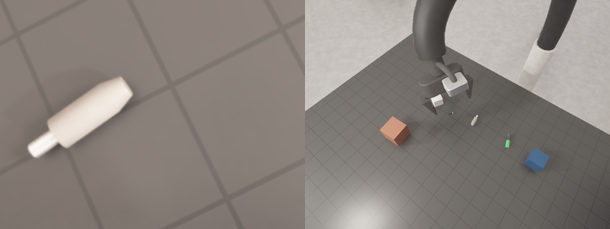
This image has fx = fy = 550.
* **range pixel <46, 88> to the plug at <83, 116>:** 2.3cm
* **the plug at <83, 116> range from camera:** 18.2cm
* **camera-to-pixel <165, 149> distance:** 18.8cm
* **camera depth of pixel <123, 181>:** 18.9cm
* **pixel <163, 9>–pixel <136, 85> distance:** 2.8cm
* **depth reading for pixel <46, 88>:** 19.7cm
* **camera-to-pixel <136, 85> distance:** 19.1cm
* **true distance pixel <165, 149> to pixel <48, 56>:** 5.3cm
